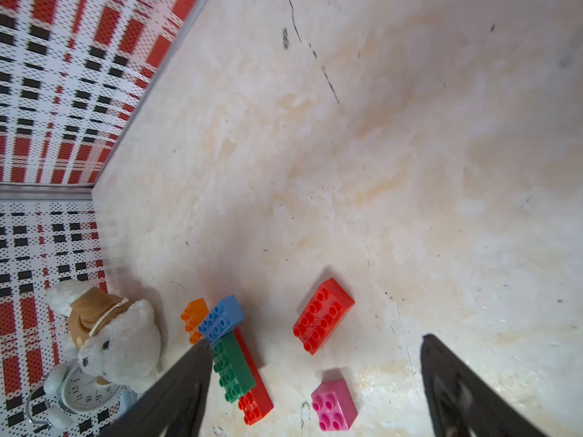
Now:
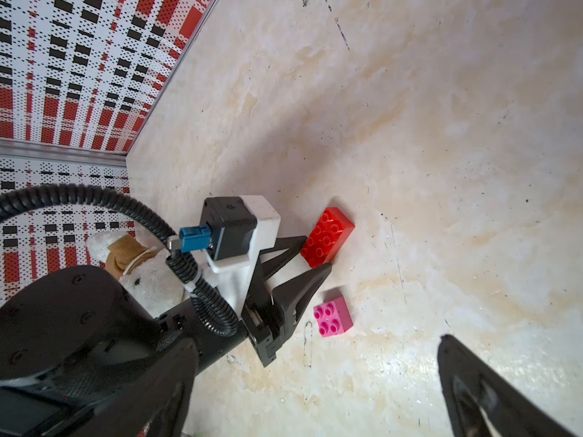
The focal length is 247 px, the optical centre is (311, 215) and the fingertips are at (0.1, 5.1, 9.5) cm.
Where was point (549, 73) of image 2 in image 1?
[580, 157]
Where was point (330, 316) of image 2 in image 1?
[331, 410]
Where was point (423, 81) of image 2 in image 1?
[427, 148]
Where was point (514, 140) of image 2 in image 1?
[540, 229]
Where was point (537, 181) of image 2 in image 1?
[570, 280]
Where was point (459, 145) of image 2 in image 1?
[474, 226]
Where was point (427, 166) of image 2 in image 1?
[437, 246]
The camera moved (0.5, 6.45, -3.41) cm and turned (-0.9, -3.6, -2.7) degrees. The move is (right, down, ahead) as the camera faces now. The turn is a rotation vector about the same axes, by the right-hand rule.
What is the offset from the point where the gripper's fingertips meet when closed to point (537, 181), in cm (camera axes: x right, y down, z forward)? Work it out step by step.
Match in image 1: (570, 280)
Lens distortion: small
Without the rotation = (570, 280) rotated by (0.9, 3.6, 2.7) degrees = (600, 294)
Parallax in y = 294 - 181 = 113 px
Pixels from centre = 294 - 215 = 79 px
Depth = (focal length * move down - pixels from centre * move ahead) / parallax = (247 * 6.45 - 79 * (-3.41)) / 113 = (1593.15 - (-269.39)) / 113 = 1862.54 / 113 = 16.5 cm
Right of the camera = (x - centre x) * depth / focal length = (537 - 311) * 16.5 / 247 = 15.1 cm
Down from the camera = (y - centre y) * depth / focal length = (181 - 215) * 16.5 / 247 = -2.3 cm
From the fingertips = (right, down, depth) - fingertips = (15.1, -2.3, 16.5) - (0.1, 5.1, 9.5) = (15.0, -7.4, 7.0) cm
Would closing now pinch that exact spot? no
